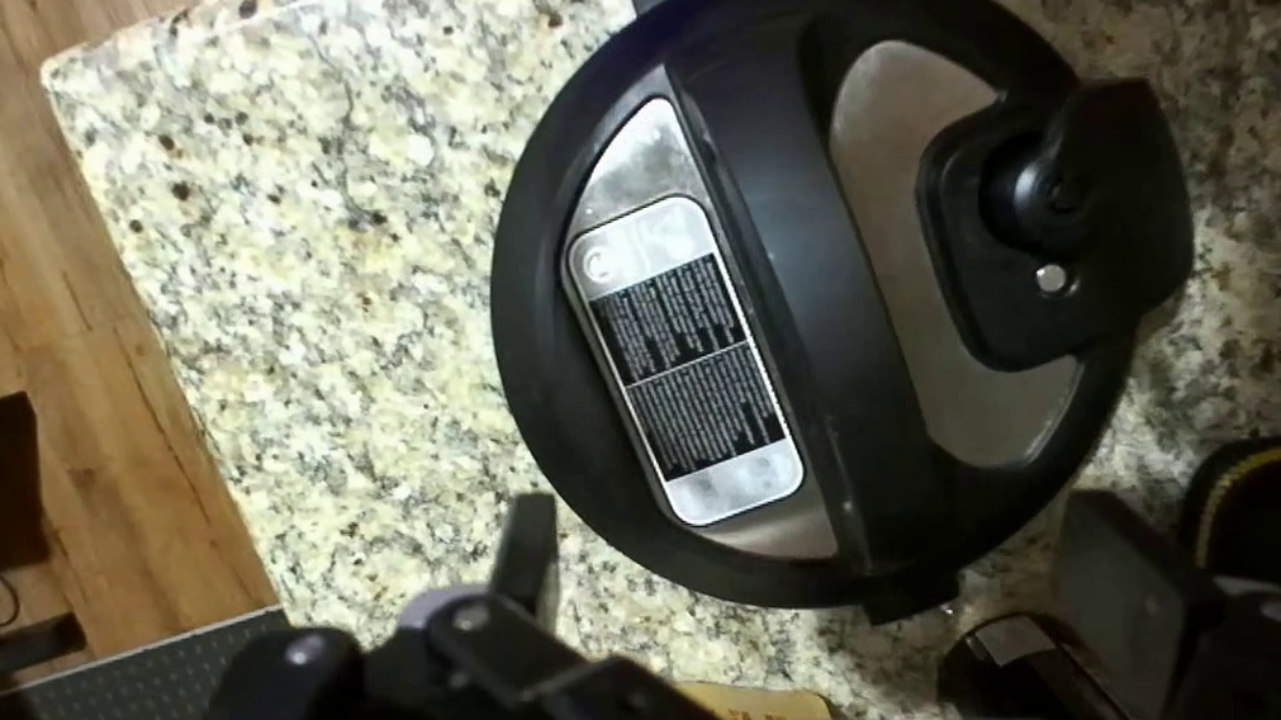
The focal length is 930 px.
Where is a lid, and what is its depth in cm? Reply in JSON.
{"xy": [836, 290], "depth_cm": 25.0}
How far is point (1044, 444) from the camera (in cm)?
31.7
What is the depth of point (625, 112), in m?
0.290
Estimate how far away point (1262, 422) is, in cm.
36.2
